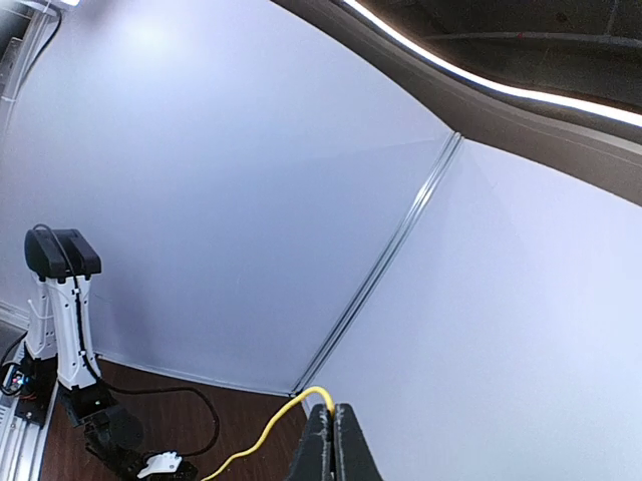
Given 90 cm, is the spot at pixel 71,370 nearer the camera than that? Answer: Yes
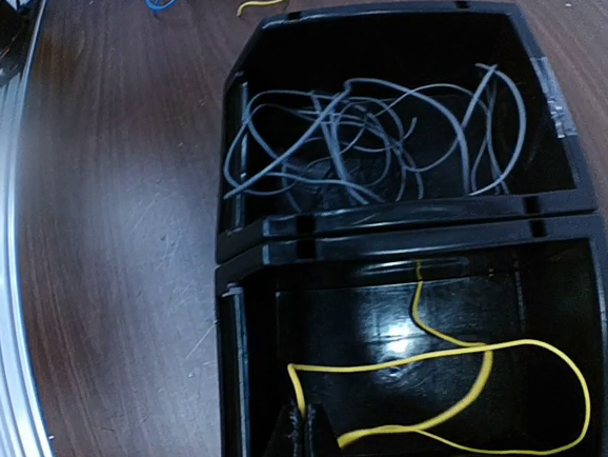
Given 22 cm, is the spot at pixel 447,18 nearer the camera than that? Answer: Yes
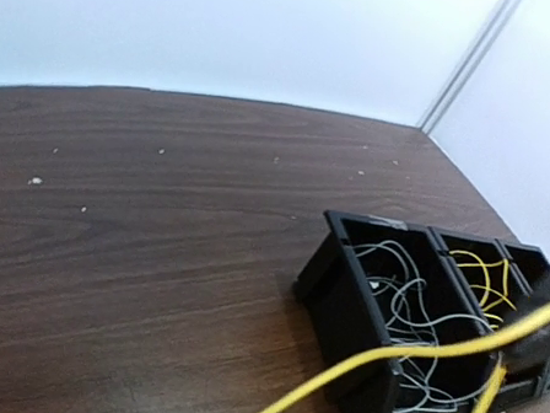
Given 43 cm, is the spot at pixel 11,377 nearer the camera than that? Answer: Yes
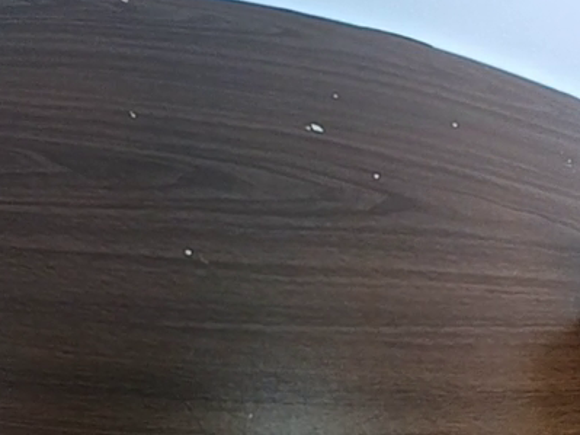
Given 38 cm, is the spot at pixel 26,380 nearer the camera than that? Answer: Yes
